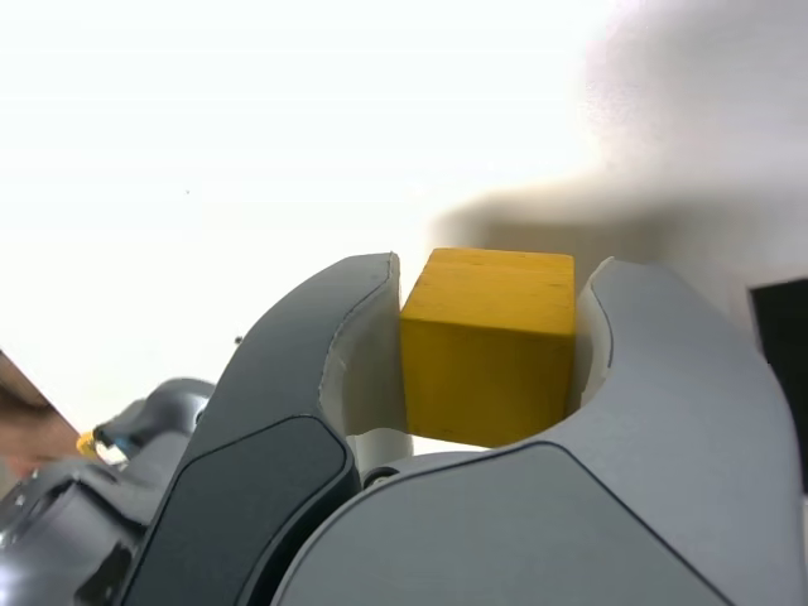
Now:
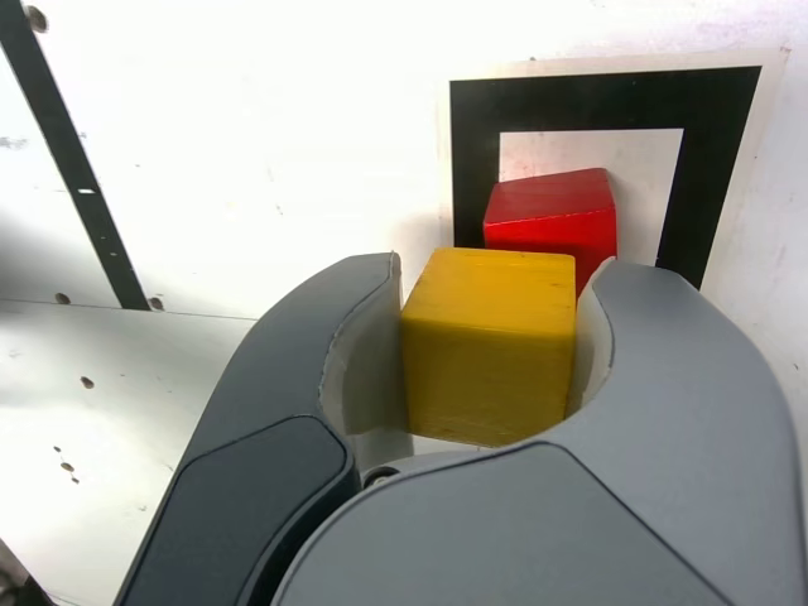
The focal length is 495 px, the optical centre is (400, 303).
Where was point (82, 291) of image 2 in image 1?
hidden
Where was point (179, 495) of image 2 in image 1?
on the gripper
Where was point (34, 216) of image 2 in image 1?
hidden
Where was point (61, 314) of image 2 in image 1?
hidden
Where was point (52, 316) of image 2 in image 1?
hidden
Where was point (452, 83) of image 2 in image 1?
[751, 290]
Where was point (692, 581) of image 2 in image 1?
on the gripper
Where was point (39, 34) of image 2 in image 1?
hidden
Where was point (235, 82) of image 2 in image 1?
hidden
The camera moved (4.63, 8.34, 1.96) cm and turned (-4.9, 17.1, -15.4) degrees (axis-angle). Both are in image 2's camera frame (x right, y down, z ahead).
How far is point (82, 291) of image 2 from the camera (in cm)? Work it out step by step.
Match in image 1: hidden, so can't triangulate
Depth ≈ 27.7 cm
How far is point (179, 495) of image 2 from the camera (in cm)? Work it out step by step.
Match in image 1: it moves with the camera, so can't triangulate
Depth ≈ 6.6 cm
